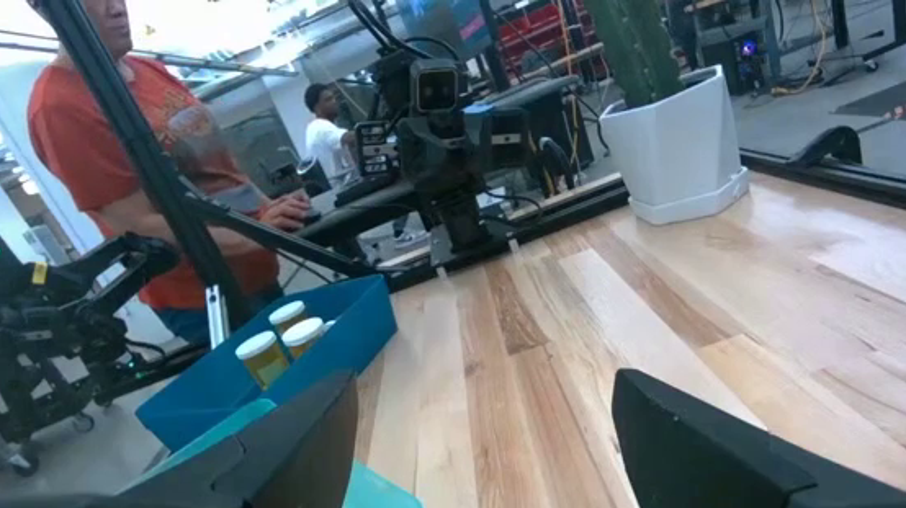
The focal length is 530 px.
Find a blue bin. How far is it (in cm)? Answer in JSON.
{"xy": [215, 389], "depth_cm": 61.8}
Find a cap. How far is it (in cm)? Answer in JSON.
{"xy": [260, 342], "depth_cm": 58.1}
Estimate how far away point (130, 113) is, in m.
0.682
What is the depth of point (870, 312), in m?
0.356
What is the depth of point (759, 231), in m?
0.521
